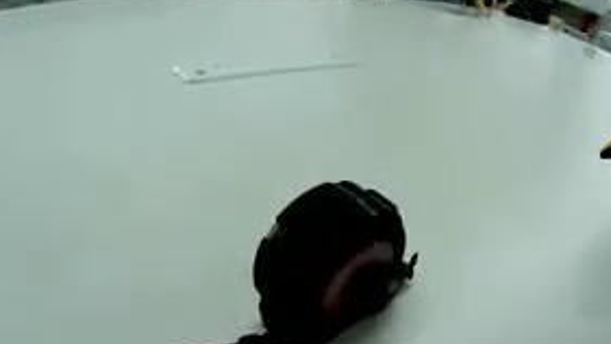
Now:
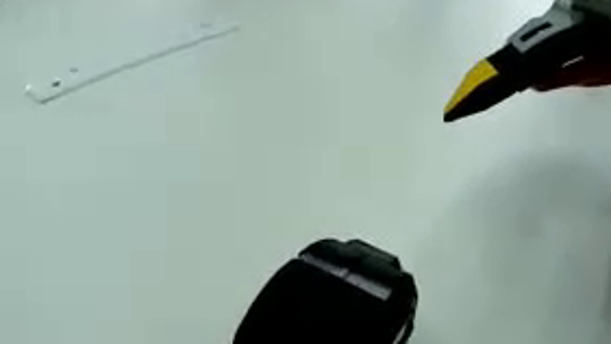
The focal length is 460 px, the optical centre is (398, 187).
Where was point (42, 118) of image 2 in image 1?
[185, 93]
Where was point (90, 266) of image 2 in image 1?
[199, 193]
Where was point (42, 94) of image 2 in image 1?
[188, 77]
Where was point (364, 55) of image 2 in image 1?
[460, 105]
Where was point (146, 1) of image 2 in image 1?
[288, 25]
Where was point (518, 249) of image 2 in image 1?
[528, 266]
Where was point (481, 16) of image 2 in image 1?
[583, 94]
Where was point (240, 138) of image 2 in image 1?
[337, 142]
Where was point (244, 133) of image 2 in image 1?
[341, 140]
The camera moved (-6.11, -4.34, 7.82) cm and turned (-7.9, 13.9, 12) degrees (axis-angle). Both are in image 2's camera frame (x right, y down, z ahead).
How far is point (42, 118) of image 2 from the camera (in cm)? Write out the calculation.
In image 1: (185, 93)
Lens distortion: too large to triangulate
Depth by eye ≈ 32.2 cm
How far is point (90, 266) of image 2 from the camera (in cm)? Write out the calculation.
In image 1: (199, 193)
Lens distortion: too large to triangulate
Depth by eye ≈ 21.9 cm
